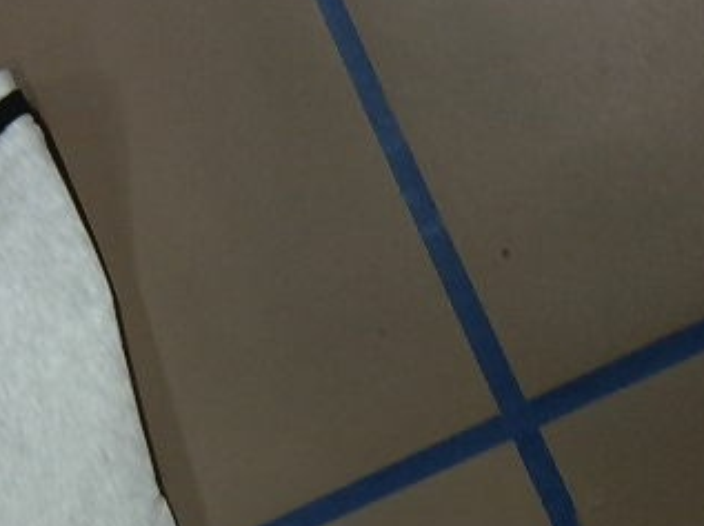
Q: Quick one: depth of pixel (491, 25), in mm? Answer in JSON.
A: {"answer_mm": 389}
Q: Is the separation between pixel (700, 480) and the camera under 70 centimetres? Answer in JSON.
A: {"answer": true}
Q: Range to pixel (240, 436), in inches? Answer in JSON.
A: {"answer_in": 15.7}
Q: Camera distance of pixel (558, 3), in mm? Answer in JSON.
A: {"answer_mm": 381}
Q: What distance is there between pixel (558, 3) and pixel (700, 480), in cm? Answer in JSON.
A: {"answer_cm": 17.7}
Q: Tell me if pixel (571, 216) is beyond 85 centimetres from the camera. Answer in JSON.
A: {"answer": false}
